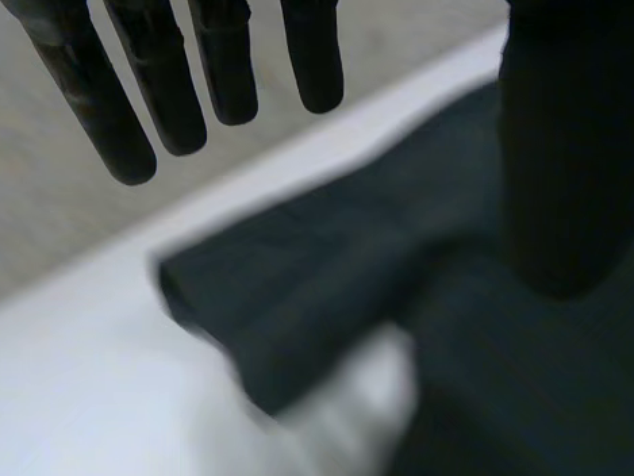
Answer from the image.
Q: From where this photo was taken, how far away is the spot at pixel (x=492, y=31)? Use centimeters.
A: 85.7 cm
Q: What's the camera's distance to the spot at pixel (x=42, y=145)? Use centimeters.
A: 64.9 cm
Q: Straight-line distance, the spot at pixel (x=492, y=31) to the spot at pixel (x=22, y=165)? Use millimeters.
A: 721 mm
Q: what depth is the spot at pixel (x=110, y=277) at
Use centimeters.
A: 61.9 cm
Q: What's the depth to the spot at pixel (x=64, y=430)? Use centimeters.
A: 38.9 cm
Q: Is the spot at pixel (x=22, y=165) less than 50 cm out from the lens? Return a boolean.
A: false
